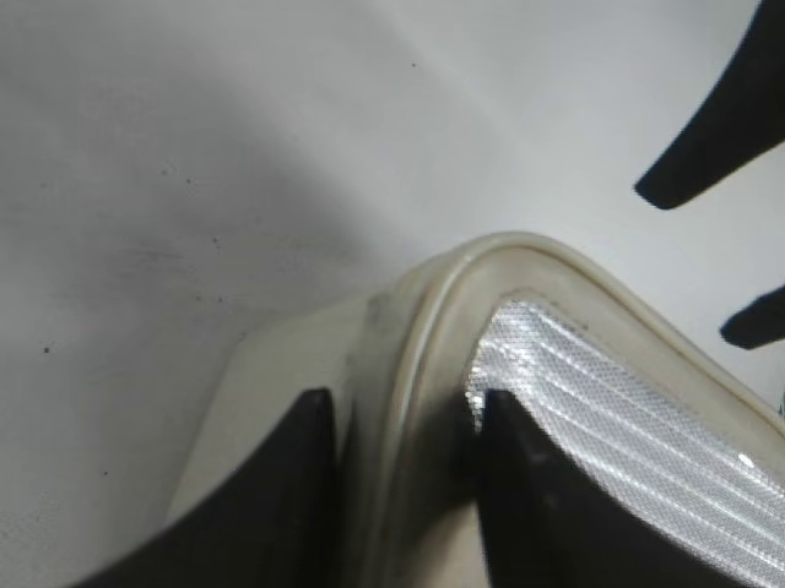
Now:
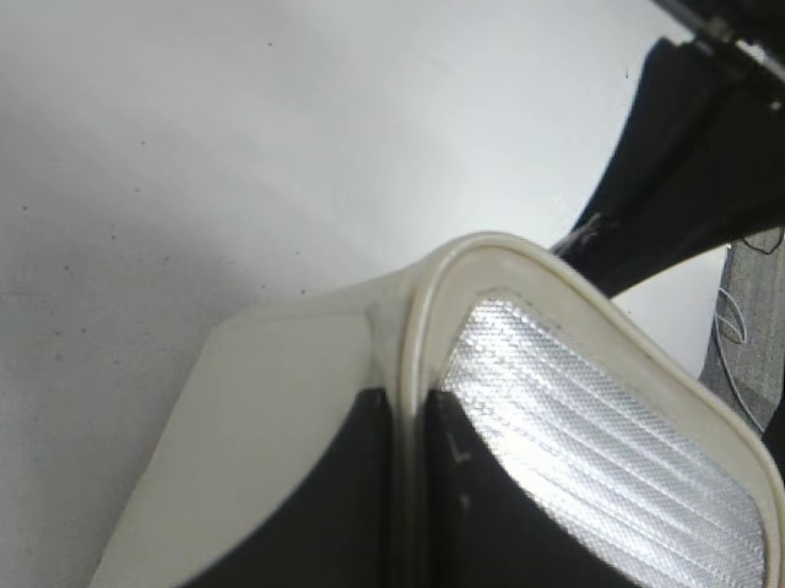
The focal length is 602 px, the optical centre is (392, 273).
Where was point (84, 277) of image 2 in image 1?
[233, 248]
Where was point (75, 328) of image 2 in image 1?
[219, 293]
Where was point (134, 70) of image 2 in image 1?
[301, 71]
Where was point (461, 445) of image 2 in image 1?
on the gripper
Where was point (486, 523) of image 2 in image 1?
on the gripper
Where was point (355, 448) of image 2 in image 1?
on the gripper
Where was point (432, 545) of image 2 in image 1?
on the gripper
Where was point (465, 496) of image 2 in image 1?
on the gripper
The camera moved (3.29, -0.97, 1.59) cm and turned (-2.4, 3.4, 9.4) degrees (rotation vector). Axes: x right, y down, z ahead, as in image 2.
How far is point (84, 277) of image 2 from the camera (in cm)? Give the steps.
In image 1: (233, 248)
Lens distortion: small
Without the rotation = (233, 248) rotated by (2.4, -3.4, -9.4) degrees = (190, 252)
Disparity in x = 190 - 84 = 106 px
Pixels from centre = 190 - 392 = -202 px
Depth = (focal length * move right - pixels from centre * move ahead) / disparity = (602 * 3.29 - (-202) * 1.59) / 106 = (1980.58 - (-321.18)) / 106 = 2301.76 / 106 = 21.7 cm
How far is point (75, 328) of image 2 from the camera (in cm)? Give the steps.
In image 1: (219, 293)
Lens distortion: small
Without the rotation = (219, 293) rotated by (2.4, -3.4, -9.4) degrees = (184, 299)
Disparity in x = 184 - 75 = 109 px
Pixels from centre = 184 - 392 = -208 px
Depth = (focal length * move right - pixels from centre * move ahead) / disparity = (602 * 3.29 - (-208) * 1.59) / 109 = (1980.58 - (-330.72)) / 109 = 2311.3 / 109 = 21.2 cm
